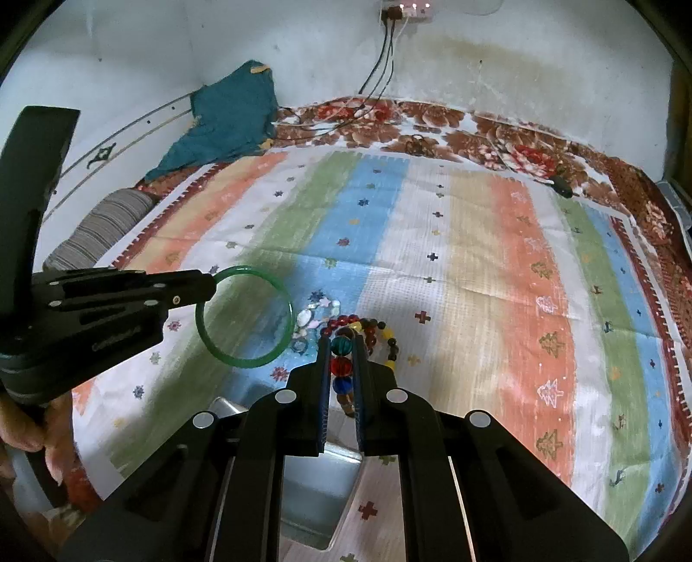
> What is the distance between the camera and the metal tin located at 316,484?
1) 0.101 m
2) 0.199 m
2
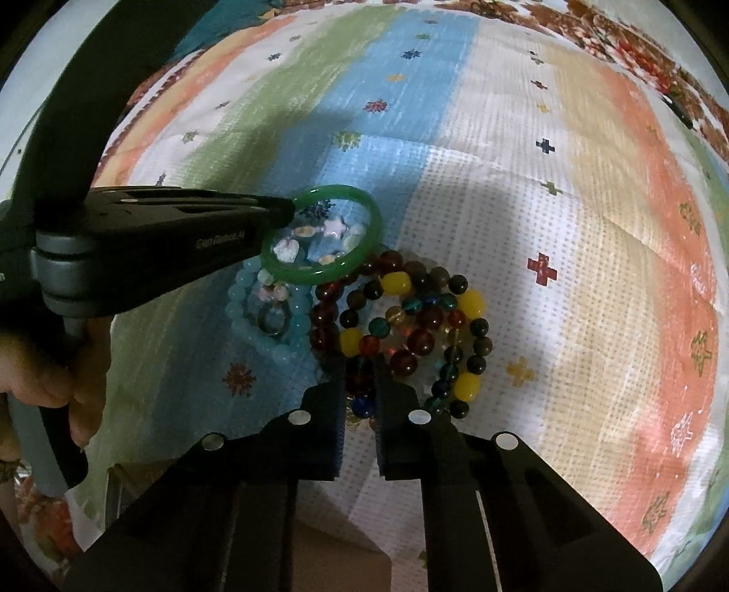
> What is the distance between the camera and pixel 182,135?
1) 0.109 m
2) 0.480 m
3) 0.228 m
3
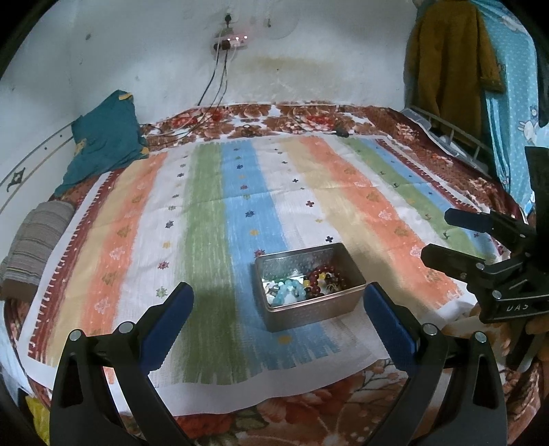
> What is the distance between the camera and the metal tin located at 311,310?
1) 0.550 m
2) 0.375 m
3) 0.175 m
4) 0.256 m
4
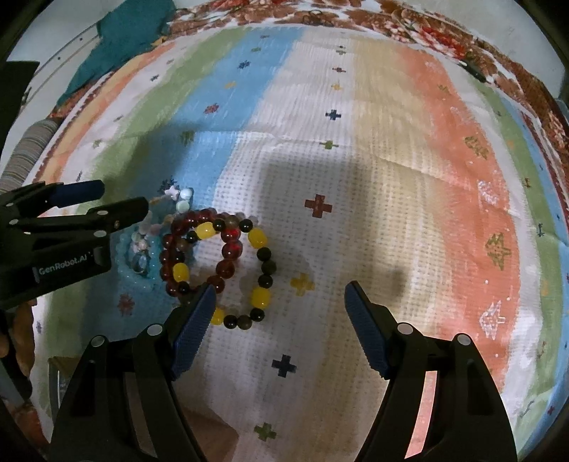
> What is the distance between the camera and pixel 264,278?
1) 0.141 m
2) 0.074 m
1
